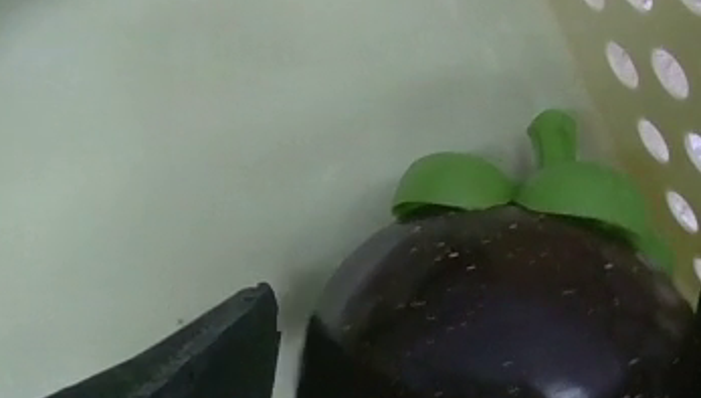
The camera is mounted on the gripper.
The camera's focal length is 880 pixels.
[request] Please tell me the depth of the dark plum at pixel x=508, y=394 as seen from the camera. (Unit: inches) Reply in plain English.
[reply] The distance between the lens and the dark plum at pixel x=508, y=394 is 4.2 inches.
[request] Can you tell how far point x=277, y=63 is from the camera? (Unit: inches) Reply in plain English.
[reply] Looking through the camera, point x=277, y=63 is about 6.0 inches away.
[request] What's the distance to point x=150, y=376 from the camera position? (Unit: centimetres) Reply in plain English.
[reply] Relative to the camera, point x=150, y=376 sits at a depth of 10.4 centimetres.
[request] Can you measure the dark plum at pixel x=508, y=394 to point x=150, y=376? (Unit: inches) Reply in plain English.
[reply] Between the dark plum at pixel x=508, y=394 and point x=150, y=376, the distance is 1.6 inches.
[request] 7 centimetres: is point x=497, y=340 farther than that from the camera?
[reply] Yes
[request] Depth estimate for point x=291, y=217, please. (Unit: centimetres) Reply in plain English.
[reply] The camera sees point x=291, y=217 at a depth of 16.0 centimetres.
